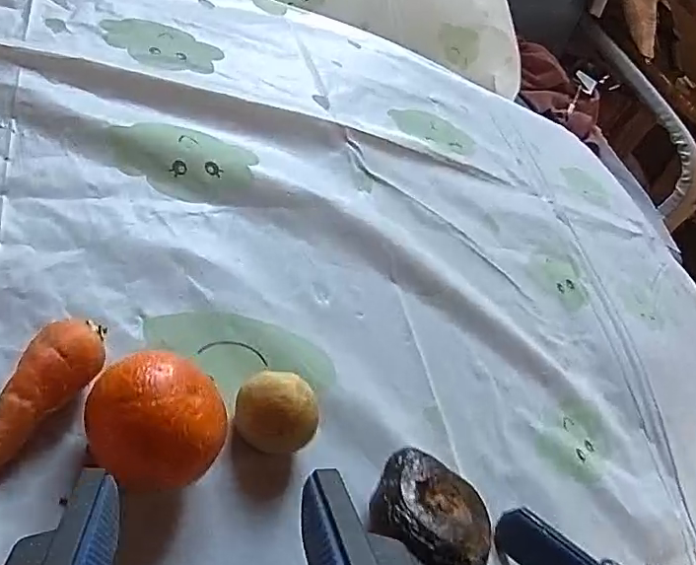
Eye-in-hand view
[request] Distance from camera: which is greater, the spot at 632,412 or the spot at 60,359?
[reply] the spot at 632,412
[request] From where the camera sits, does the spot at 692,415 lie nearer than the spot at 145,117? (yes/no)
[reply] no
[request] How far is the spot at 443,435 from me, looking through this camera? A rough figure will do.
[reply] 23 cm
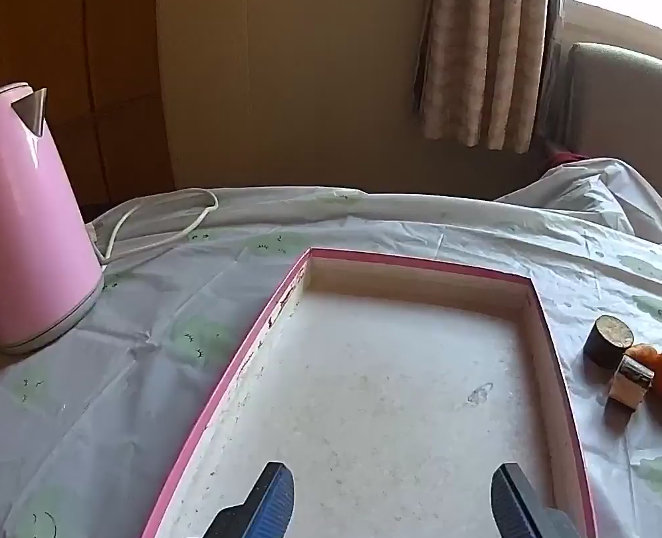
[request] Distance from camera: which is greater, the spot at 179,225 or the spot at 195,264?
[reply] the spot at 179,225
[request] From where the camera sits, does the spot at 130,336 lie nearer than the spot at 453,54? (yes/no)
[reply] yes
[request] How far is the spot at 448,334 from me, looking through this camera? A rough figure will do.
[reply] 29 cm
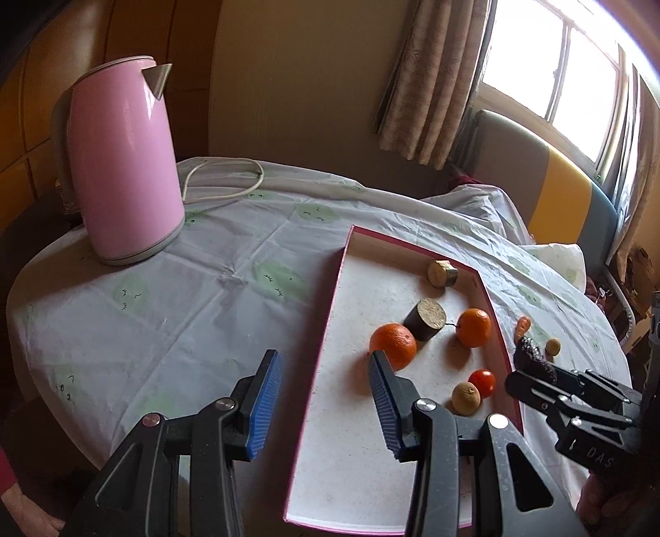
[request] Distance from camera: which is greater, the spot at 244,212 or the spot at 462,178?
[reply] the spot at 462,178
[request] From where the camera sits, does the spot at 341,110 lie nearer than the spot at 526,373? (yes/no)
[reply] no
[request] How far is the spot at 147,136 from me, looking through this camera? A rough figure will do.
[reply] 18 cm
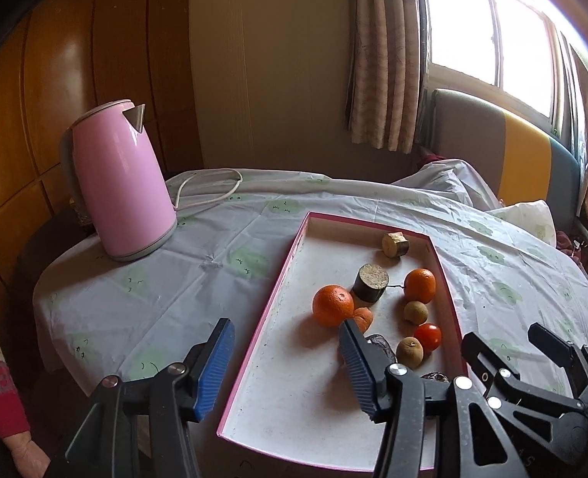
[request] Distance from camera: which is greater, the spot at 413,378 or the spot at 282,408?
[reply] the spot at 282,408
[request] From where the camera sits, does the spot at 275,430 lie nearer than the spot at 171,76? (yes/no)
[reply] yes
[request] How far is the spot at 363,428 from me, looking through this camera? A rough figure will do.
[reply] 13 cm
